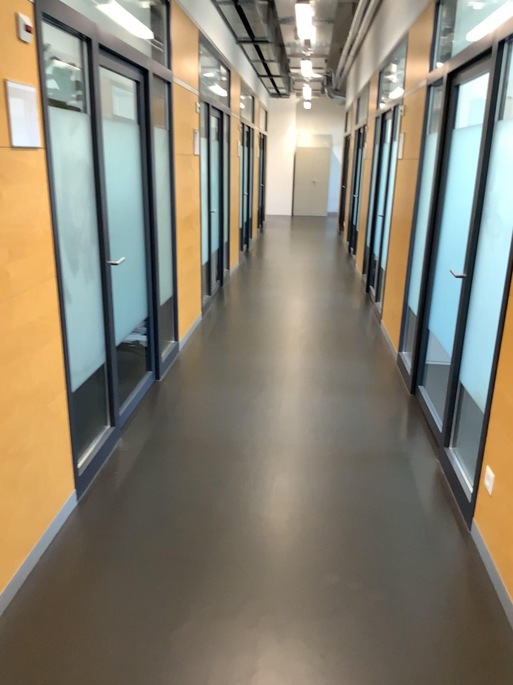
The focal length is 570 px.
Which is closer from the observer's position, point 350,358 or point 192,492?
point 192,492

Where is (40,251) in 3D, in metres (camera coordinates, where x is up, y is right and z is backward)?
(0.32, -0.82, -2.15)

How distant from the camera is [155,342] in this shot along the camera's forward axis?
4.06 meters

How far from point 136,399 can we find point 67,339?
1301 mm

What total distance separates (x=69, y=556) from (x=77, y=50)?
216 cm

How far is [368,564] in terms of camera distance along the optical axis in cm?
229

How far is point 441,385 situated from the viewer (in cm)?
374

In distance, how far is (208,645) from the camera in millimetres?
1890

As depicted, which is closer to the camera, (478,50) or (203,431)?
(478,50)

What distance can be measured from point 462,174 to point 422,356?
4.49 ft

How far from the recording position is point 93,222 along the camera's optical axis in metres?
2.79

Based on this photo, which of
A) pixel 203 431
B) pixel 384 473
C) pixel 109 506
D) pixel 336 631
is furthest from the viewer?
pixel 203 431

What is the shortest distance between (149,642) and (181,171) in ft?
12.1

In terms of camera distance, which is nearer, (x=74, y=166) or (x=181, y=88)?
(x=74, y=166)

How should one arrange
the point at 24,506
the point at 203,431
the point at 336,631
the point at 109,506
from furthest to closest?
1. the point at 203,431
2. the point at 109,506
3. the point at 24,506
4. the point at 336,631

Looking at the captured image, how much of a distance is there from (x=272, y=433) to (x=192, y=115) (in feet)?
9.90

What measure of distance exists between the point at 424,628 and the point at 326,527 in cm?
63

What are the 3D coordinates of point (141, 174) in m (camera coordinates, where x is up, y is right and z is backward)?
(1.04, -0.74, -3.69)

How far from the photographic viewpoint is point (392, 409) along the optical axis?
3717 millimetres

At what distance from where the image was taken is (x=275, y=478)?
289 centimetres

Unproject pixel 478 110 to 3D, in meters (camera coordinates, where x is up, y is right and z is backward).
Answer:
(1.03, 1.02, -2.60)

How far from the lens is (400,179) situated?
4.41 metres

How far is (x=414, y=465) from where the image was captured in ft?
9.98
